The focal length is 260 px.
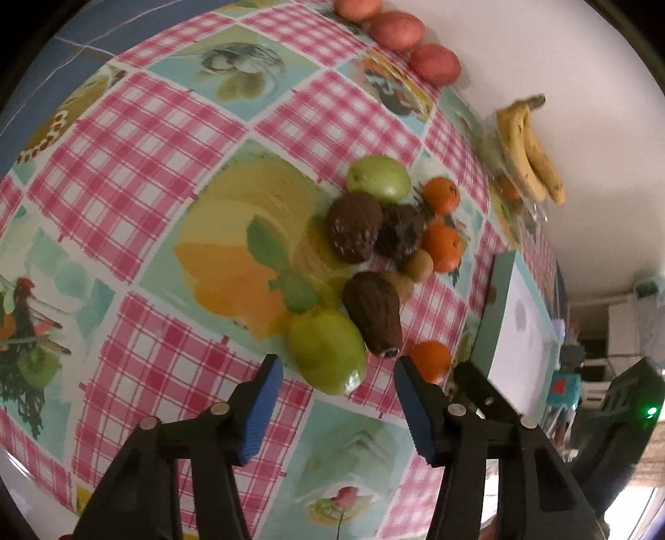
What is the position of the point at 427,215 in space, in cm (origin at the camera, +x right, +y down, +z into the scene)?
(8.4, -7.1, 21.8)

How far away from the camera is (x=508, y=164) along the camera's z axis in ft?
0.87

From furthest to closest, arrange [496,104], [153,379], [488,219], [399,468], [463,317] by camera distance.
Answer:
[496,104] > [488,219] > [463,317] > [399,468] > [153,379]

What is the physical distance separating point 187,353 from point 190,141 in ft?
0.42

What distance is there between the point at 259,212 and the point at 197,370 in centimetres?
9.6

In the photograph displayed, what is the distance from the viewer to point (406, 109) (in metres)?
0.22

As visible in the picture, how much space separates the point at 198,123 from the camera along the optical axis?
0.12 metres

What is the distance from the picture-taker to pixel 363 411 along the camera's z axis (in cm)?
16.5

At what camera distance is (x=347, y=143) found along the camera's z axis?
0.587ft

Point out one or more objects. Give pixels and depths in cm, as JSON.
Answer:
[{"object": "lone orange", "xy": [430, 359], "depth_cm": 16.9}, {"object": "brown fruit", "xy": [374, 315], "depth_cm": 13.5}]

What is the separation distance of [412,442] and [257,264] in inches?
7.46

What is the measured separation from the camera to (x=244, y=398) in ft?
0.25

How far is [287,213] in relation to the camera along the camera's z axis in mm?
150

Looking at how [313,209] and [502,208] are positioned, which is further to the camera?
[502,208]

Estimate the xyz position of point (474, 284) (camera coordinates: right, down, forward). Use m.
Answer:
(0.150, -0.009, 0.249)

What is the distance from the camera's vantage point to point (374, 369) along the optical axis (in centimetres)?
17.3

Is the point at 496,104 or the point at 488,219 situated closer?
the point at 488,219

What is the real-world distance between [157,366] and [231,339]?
4.5cm
